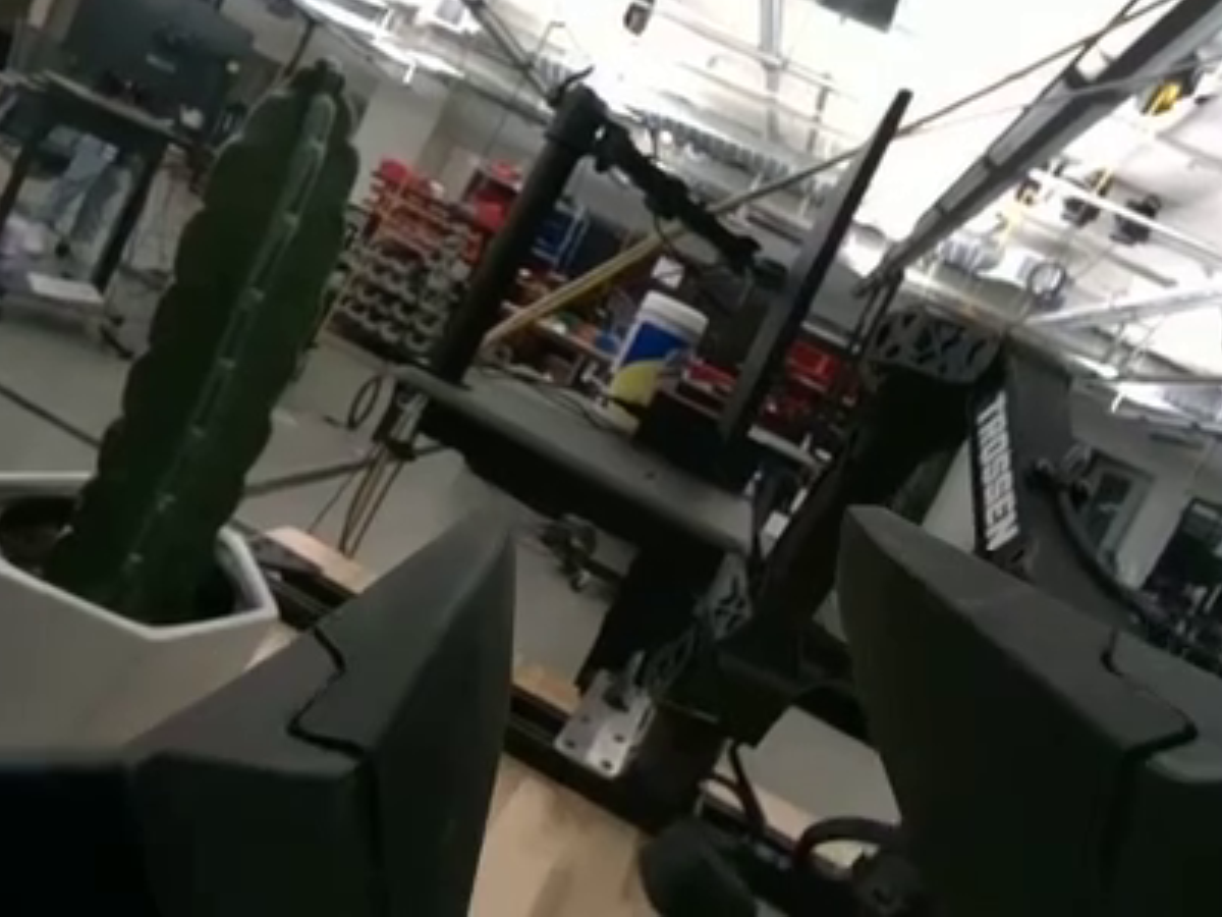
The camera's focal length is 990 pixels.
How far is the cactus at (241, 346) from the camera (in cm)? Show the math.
True span ≈ 6.0 cm
Endpoints: (157, 311), (295, 369)
Span in pixels = sqrt((295 - 157)^2 + (369 - 311)^2) = 150 px
Depth = focal length * true span / span in pixels = 990 * 6.0 / 150 = 39.6 cm
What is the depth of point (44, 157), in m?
3.271
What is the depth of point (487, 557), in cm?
8.9
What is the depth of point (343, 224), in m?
0.432
